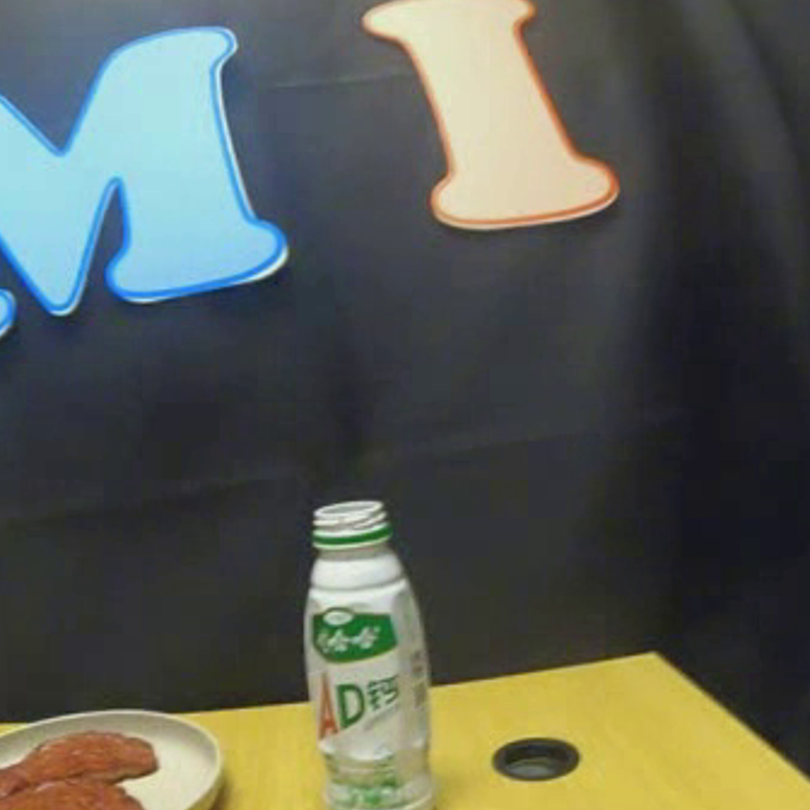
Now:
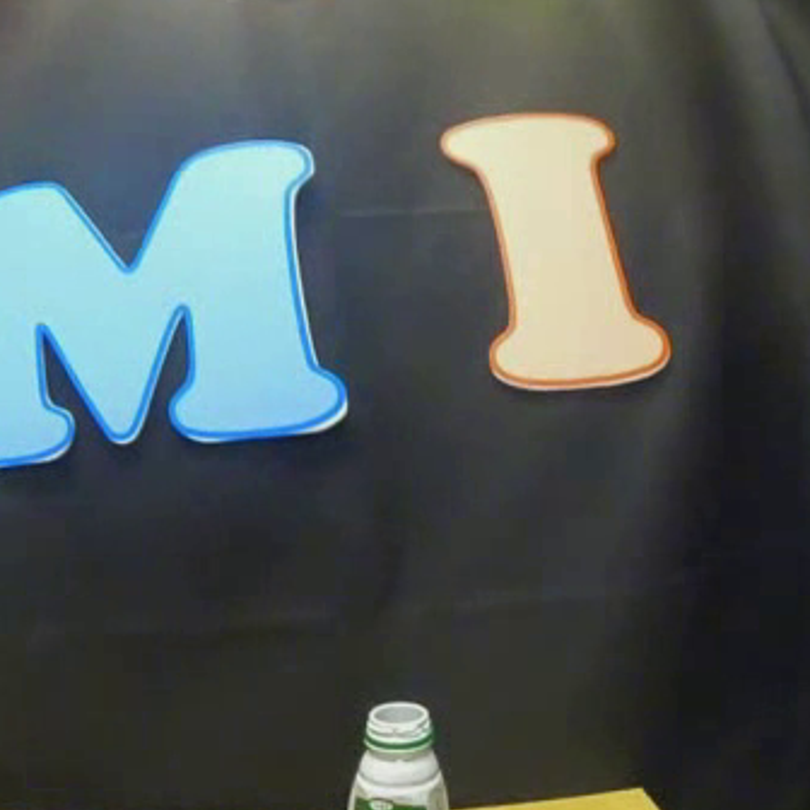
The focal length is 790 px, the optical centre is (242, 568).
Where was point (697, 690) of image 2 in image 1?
[702, 544]
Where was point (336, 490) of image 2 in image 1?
[283, 341]
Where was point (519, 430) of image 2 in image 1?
[470, 271]
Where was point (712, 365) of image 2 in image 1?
[663, 201]
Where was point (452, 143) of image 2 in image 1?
[374, 20]
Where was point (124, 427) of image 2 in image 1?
[63, 299]
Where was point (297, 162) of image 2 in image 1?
[221, 42]
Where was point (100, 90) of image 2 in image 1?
[29, 9]
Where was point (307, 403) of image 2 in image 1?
[245, 254]
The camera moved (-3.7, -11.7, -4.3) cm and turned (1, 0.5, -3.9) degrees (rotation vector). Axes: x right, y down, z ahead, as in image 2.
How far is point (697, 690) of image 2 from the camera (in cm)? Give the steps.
Same point in image 1: (702, 544)
Lens distortion: too large to triangulate
Depth by eye ≈ 64.0 cm
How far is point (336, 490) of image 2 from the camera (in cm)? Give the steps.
Same point in image 1: (283, 341)
Lens distortion: too large to triangulate
Depth by eye ≈ 64.9 cm
